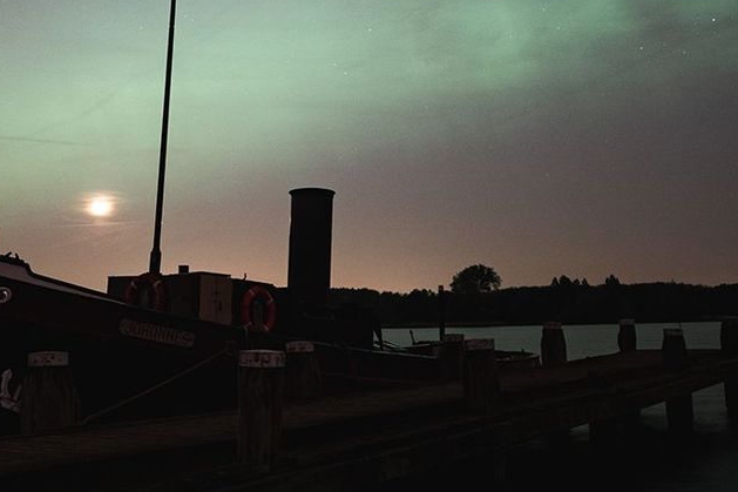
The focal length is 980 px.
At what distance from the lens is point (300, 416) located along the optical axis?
12011 mm

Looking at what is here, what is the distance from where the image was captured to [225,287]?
19.5 metres

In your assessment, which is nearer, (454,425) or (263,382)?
(263,382)

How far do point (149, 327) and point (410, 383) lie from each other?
5.74m

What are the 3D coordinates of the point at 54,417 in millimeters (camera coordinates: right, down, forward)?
(-3419, 1874, 10384)

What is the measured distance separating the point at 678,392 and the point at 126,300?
11.9 meters

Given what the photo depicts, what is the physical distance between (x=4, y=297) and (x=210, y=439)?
8497mm

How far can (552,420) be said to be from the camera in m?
15.5

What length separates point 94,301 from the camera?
16.6m

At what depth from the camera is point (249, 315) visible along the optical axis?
19667 mm

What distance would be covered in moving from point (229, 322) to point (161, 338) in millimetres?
2415

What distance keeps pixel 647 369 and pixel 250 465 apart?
1672cm

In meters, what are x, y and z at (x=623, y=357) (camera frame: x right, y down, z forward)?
(6.71, 2.98, 28.31)

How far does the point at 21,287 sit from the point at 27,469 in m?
9.89

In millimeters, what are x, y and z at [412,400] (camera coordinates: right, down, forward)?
(526, 2149, 14111)

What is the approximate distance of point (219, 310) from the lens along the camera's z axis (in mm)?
19303

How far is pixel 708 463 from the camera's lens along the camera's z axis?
23.5 meters

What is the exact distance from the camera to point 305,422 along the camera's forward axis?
11243 mm

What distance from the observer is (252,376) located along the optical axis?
897cm
